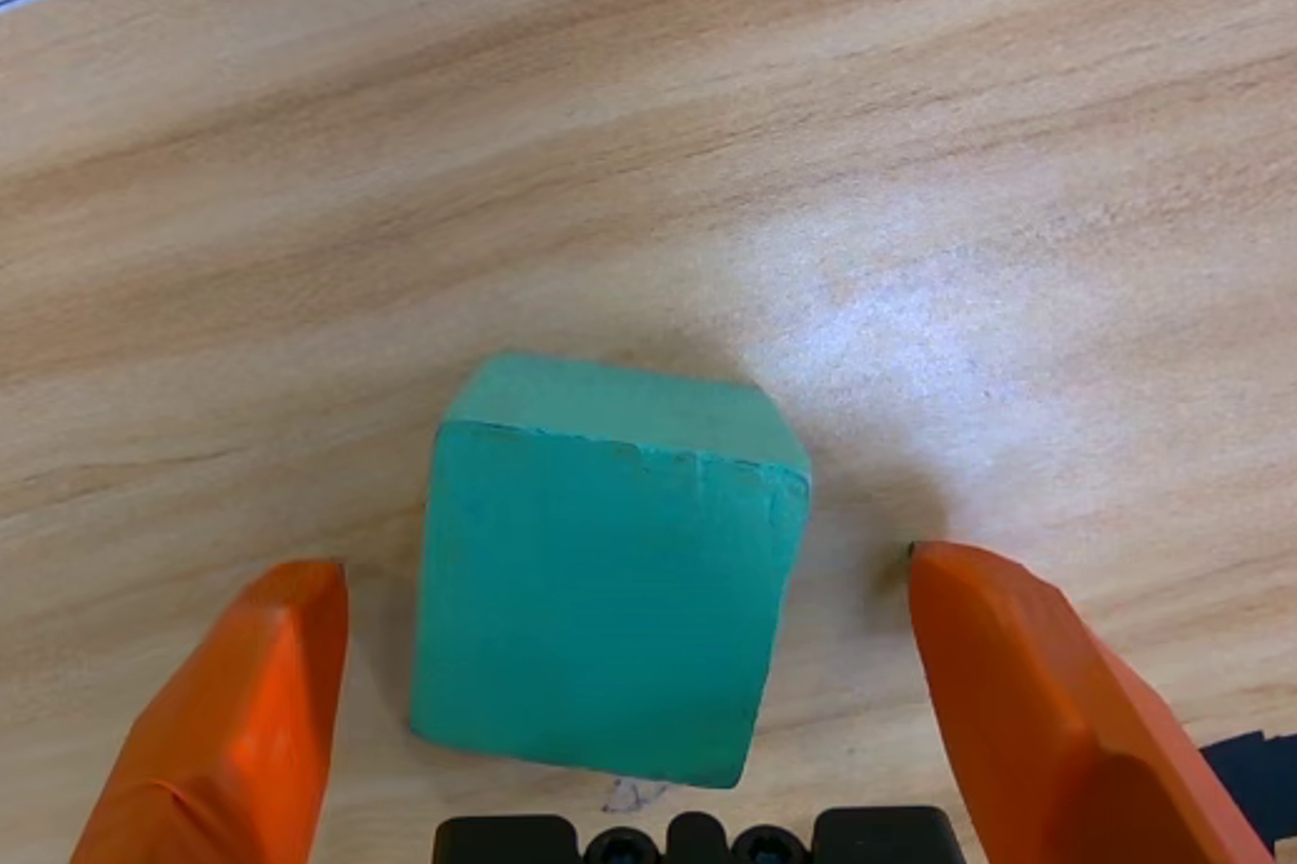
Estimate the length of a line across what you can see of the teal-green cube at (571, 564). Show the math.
Actual size ~ 4.0 cm
Edge pixels: (425, 544), (784, 594)
Size in pixels = sqrt((784 - 425)**2 + (594 - 544)**2) = 362 px
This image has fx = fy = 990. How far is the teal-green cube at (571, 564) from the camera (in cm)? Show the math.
Distance from the camera = focal length * actual size / size in pixels = 990 * 4.0 / 362 = 10.9 cm
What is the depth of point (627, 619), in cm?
10.9
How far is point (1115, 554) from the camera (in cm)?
14.6
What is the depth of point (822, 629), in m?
0.153
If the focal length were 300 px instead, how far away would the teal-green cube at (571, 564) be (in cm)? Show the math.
Distance from the camera = focal length * actual size / size in pixels = 300 * 4.0 / 362 = 3.3 cm
